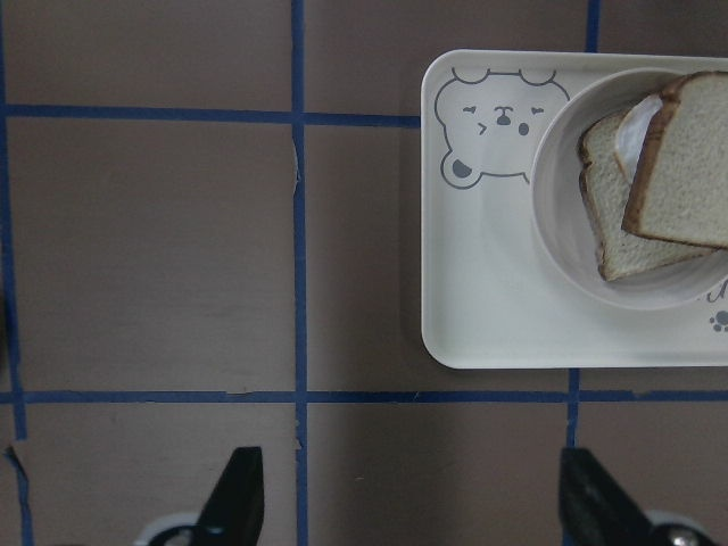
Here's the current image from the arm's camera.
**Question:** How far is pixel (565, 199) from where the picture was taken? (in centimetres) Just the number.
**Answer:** 45.6

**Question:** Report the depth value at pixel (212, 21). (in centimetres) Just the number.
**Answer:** 42.7

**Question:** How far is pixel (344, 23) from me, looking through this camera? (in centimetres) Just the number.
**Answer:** 43.2

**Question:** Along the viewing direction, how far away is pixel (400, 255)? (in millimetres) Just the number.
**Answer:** 451

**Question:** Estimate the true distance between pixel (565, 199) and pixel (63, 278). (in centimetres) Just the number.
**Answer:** 43.0

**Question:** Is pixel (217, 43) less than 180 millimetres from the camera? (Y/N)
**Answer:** N

